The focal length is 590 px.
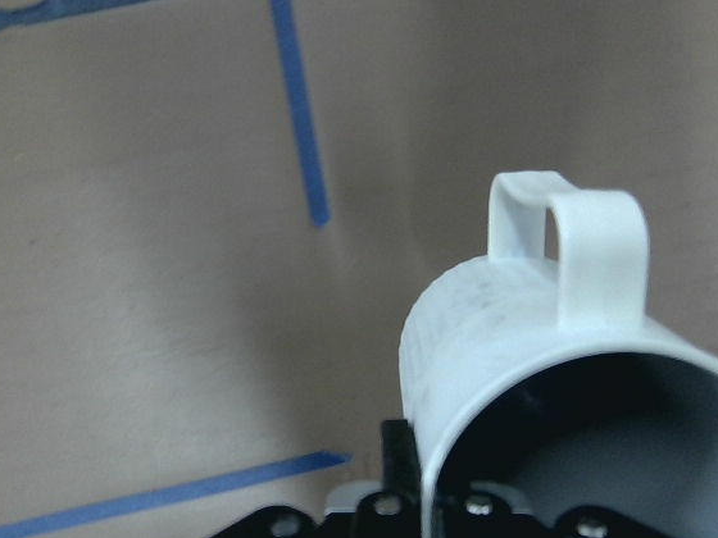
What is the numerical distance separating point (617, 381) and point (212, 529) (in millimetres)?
225

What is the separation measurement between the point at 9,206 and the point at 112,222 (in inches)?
1.83

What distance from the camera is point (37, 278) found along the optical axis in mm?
282

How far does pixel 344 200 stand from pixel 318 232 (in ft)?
0.065

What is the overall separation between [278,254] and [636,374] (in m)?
0.167

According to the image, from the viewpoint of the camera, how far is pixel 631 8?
27.8cm

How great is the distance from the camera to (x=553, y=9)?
27.5 cm

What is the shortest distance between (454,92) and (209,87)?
0.113m

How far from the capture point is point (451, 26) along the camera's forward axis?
0.273 meters

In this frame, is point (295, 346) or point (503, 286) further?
point (295, 346)

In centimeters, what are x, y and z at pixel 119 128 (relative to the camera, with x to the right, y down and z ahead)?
(-10.9, -6.4, 27.2)

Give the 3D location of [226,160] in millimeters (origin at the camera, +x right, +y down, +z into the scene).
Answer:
(-62, -51, 278)

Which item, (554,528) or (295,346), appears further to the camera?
(295,346)

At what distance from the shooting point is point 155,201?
0.279m

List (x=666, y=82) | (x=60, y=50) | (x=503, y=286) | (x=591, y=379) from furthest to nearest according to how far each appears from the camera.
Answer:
(x=666, y=82)
(x=60, y=50)
(x=591, y=379)
(x=503, y=286)

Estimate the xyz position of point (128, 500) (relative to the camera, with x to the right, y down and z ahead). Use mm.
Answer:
(-119, 120, 307)

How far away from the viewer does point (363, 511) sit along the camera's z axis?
0.115 metres

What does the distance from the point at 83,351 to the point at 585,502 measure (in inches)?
9.16

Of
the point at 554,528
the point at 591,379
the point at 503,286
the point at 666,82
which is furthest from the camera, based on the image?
the point at 666,82

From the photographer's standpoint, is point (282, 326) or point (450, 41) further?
point (282, 326)

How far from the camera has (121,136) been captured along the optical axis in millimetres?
272

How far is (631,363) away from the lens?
0.615 ft

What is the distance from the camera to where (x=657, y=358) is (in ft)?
0.589
